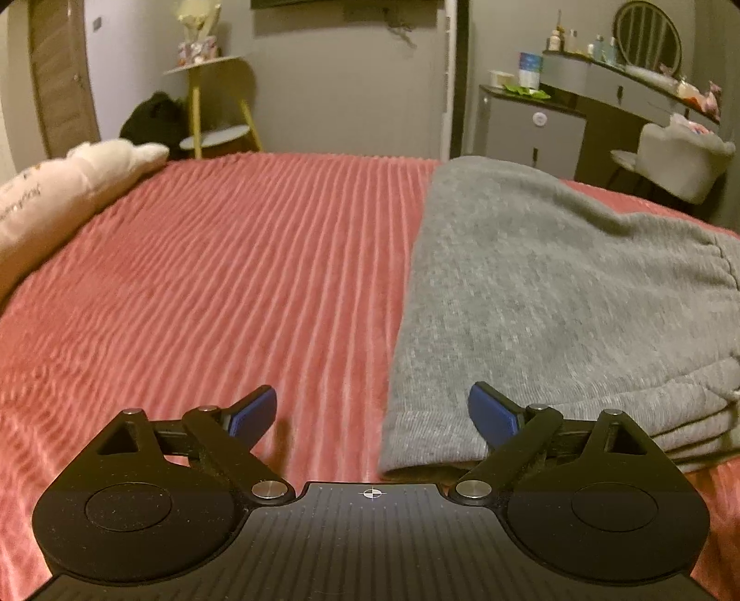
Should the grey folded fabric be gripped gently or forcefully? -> Gently
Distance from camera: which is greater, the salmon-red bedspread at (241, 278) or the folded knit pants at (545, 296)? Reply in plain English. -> Between the folded knit pants at (545, 296) and the salmon-red bedspread at (241, 278), the one that lies farther from the camera is the salmon-red bedspread.
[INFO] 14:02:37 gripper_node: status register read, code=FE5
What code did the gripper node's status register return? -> Code FE5
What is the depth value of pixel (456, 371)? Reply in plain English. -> The distance from the camera to pixel (456, 371) is 0.161 m.
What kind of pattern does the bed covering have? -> It has raised ridges running in lines across it.
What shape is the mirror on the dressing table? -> Round or oval
